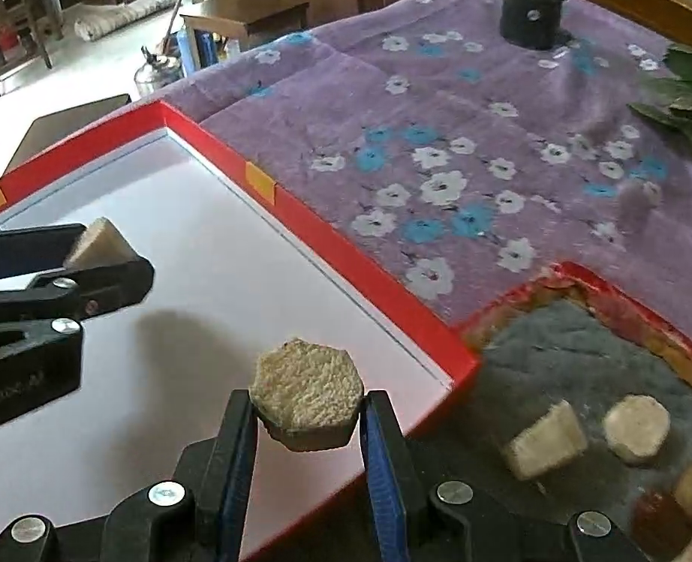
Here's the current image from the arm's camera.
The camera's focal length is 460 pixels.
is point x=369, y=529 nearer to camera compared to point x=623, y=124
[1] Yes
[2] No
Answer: 1
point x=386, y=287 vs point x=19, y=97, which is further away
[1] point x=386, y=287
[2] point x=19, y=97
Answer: 2
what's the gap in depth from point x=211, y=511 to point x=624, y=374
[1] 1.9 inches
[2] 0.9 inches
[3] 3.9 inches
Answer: 3
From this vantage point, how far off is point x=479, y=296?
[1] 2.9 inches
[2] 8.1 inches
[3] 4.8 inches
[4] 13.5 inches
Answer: 2
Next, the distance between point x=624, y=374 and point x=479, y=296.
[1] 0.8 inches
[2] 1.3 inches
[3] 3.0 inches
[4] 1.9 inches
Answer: 3
